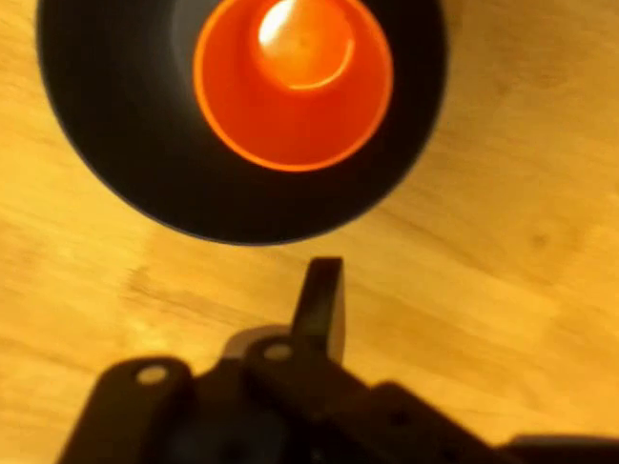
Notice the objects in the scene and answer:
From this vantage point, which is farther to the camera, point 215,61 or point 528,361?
point 528,361

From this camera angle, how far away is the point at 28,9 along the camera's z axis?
1.228 feet

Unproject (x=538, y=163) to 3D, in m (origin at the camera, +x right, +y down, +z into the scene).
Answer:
(0.131, -0.039, 0.388)

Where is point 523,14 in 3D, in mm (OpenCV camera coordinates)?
(112, -115, 355)

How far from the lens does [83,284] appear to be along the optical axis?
436mm

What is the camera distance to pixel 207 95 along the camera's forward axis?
35.5cm

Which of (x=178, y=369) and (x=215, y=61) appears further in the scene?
(x=215, y=61)

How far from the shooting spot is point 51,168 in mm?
410

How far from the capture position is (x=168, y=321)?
443mm

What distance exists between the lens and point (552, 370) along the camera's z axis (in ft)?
1.463

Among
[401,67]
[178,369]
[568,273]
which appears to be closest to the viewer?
[178,369]

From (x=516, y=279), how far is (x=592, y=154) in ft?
0.293

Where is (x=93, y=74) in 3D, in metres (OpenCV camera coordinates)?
(-0.101, -0.075, 0.348)

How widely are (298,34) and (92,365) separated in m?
0.242

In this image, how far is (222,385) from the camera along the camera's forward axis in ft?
0.385

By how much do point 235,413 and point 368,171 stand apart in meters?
0.246

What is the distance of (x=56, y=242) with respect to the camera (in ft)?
1.401

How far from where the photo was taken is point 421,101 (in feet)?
1.089

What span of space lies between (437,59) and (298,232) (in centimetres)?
10.8

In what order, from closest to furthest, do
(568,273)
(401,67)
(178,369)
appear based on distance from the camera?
(178,369) < (401,67) < (568,273)

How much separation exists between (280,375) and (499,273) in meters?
0.331

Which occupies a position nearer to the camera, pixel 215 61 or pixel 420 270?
pixel 215 61

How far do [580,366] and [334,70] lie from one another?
250 mm
